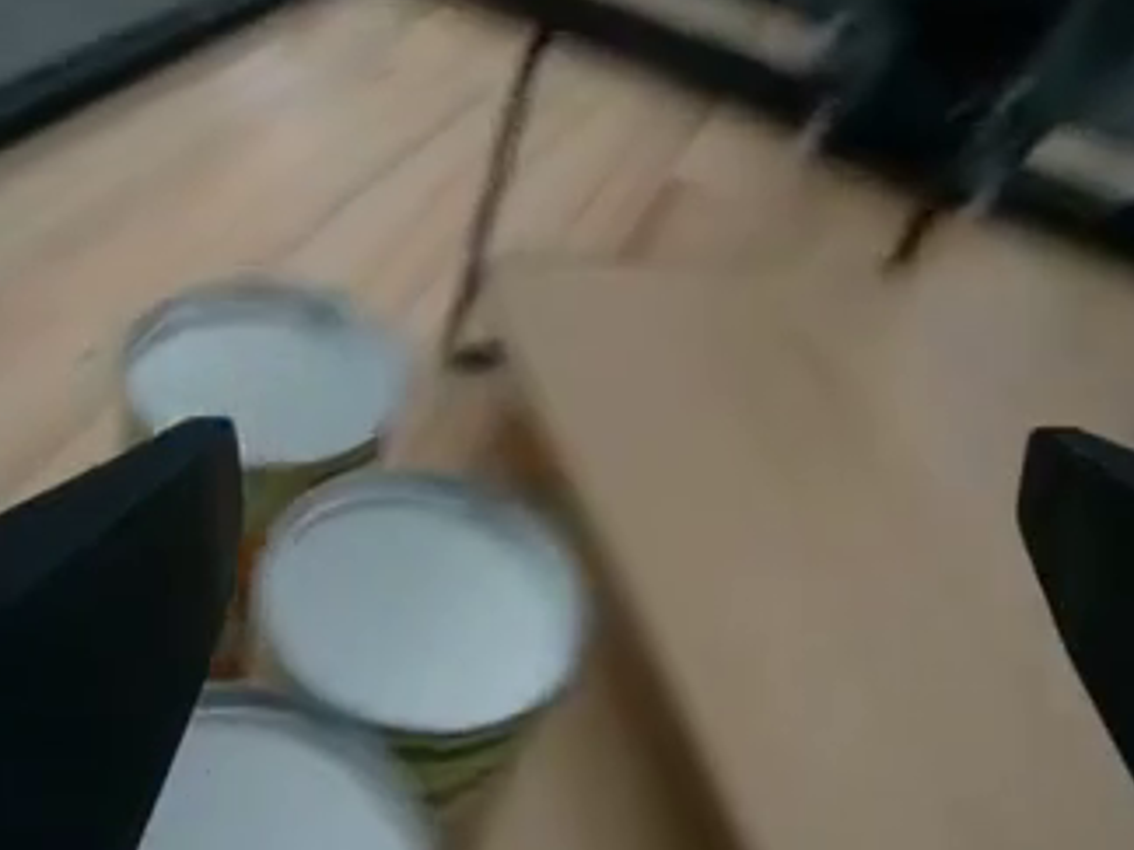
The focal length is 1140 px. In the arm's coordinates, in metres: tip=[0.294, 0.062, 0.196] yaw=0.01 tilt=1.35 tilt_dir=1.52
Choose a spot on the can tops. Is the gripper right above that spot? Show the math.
Can tops: at (418, 603)
Where the gripper would land: below the image
Offset right in the image ≈ -0.010 m
Offset up in the image ≈ 0.079 m
Image right, in the arm's axes = (cos(yaw), sin(yaw)) = (cos(0.01), sin(0.01)) = (1.000, 0.010)
Image up, in the arm's axes = (-sin(yaw), cos(yaw)) = (-0.010, 1.000)
Move = offset right × image right + offset up × image up = -0.010 × (1.000, 0.010) + 0.079 × (-0.010, 1.000) = (-0.011, 0.079) m
New position = tip + move = (0.294, 0.062) + (-0.011, 0.079) = (0.283, 0.141) m
Distance to move = √((-0.011)² + 0.079²) = 0.080 m
Lined up (within 0.02 m)? 0.080 ≥ 0.02, so no
